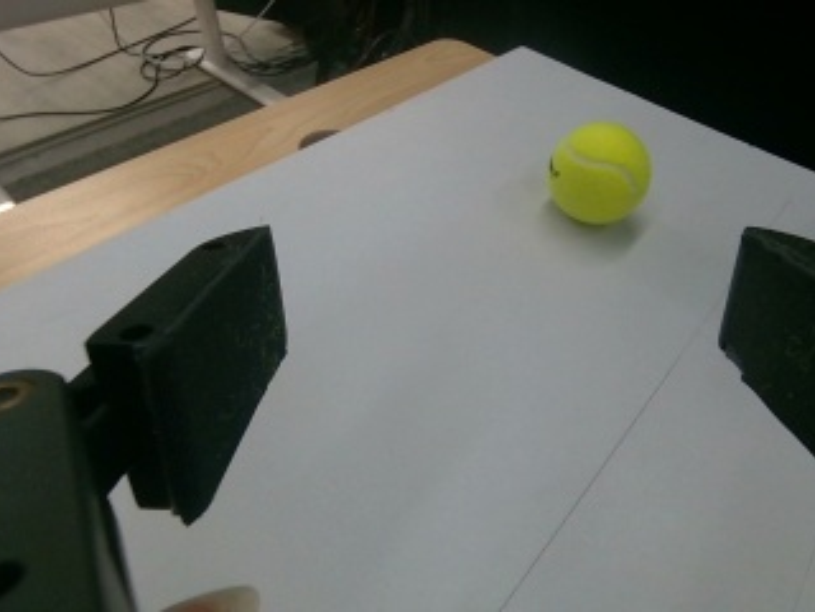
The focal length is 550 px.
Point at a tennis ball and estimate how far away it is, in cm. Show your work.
Position in the image: (602, 161)
Opposite edges: (601, 123), (601, 223)
Span in the image = 223 - 123 = 100 px
Physical span ≈ 6.2 cm
Distance = focal length * physical span / span in the image = 550 * 6.2 / 100 = 34.1 cm
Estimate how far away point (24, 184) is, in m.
1.377
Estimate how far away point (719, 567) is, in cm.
23.2
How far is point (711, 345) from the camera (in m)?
0.318
